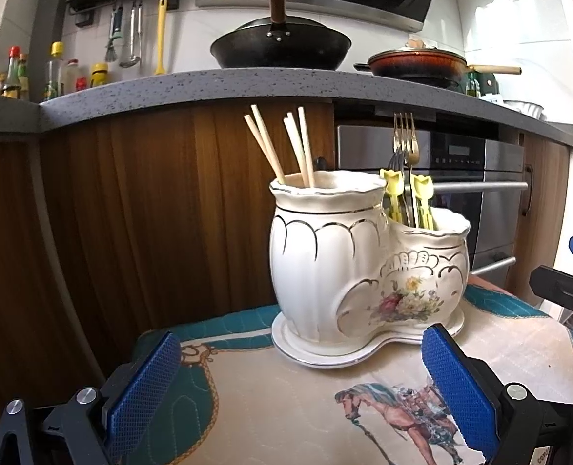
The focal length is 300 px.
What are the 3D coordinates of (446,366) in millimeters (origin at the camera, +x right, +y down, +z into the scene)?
(52, 44, 82)

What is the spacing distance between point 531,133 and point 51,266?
3.735 ft

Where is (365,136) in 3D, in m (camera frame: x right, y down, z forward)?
(0.131, -0.162, 0.474)

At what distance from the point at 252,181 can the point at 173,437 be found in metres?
0.353

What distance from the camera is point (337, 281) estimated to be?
19.2 cm

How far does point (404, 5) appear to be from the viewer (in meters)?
0.865

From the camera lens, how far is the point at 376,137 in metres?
0.480

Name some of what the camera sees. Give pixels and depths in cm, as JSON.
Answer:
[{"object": "white ceramic two-pot utensil holder", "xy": [351, 266], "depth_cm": 19.0}, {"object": "quilted mat", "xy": [302, 451], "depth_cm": 15.7}]

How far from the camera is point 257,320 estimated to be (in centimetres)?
30.2

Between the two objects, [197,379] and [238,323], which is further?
[238,323]

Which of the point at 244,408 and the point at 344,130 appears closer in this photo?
the point at 244,408

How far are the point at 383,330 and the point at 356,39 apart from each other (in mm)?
1126

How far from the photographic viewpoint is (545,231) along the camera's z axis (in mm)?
768

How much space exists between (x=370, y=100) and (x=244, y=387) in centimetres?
43.5

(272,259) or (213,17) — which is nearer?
(272,259)

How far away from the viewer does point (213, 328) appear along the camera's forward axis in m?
0.287

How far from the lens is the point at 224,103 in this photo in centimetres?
39.3

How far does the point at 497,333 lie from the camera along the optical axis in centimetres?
24.1
